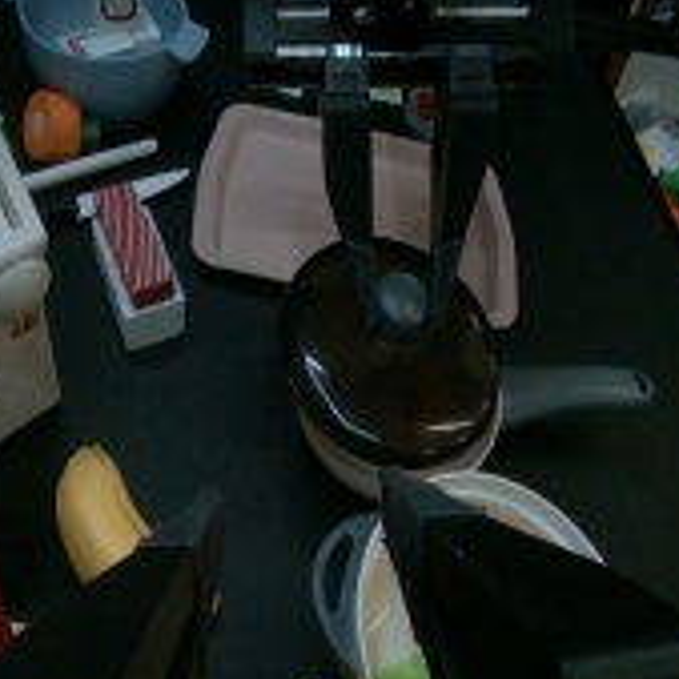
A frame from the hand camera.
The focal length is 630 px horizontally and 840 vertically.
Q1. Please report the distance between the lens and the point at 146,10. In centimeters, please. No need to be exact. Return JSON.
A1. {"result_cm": 60}

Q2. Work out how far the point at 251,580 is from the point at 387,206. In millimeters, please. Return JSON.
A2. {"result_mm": 298}

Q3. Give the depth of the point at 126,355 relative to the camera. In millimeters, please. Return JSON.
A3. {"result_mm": 424}

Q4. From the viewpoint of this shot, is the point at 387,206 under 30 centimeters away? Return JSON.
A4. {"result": false}

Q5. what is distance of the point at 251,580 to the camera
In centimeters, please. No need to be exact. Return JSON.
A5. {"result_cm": 35}

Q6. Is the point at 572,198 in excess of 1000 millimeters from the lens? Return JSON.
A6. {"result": false}

